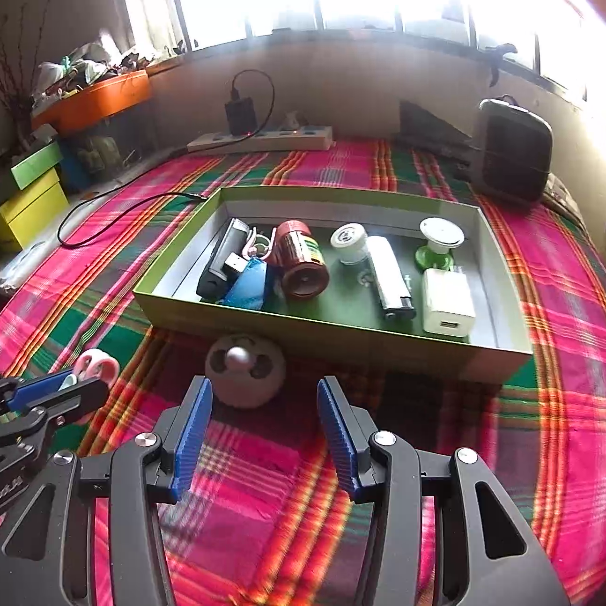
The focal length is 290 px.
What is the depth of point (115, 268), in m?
0.264
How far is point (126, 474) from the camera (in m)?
0.061
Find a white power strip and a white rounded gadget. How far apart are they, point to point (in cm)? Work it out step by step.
White power strip: at (309, 137), depth ≈ 38.8 cm
White rounded gadget: at (244, 365), depth ≈ 14.3 cm
Gap in the image plane ≈ 31.0 cm
Depth gap = 38.8 − 14.3 = 24.5 cm
Total distance = √(gap in the image plane² + depth gap²) = √(31.0² + 24.5²) = 39.5 cm
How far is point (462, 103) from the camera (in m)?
0.306
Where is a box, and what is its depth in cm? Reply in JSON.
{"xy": [402, 347], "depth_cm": 12.9}
